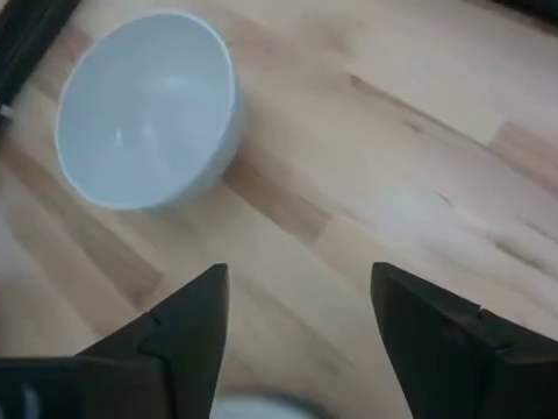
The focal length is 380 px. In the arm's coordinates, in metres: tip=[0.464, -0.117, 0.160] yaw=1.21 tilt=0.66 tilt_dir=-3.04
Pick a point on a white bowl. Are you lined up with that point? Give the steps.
White bowl: pixel (150, 121)
Going straight down, the gripper lands at: (359, 287)
Error right in the picture ~ -0.174 m
Error up in the picture ~ 0.145 m
Picture right, in the arm's axes = (cos(yaw), sin(yaw)) = (cos(1.21), sin(1.21)) = (0.353, 0.936)
Picture up, in the arm's axes = (-sin(yaw), cos(yaw)) = (-0.936, 0.353)
Move = error right * picture right + error up * picture up = -0.174 * (0.353, 0.936) + 0.145 * (-0.936, 0.353) = (-0.197, -0.112) m
Target = tip + move = (0.464, -0.117) + (-0.197, -0.112) = (0.267, -0.229) m
Distance to move = sqrt((-0.197)**2 + (-0.112)**2) = 0.227 m
Lined up (within 0.02 m)? 0.227 >= 0.02, so no
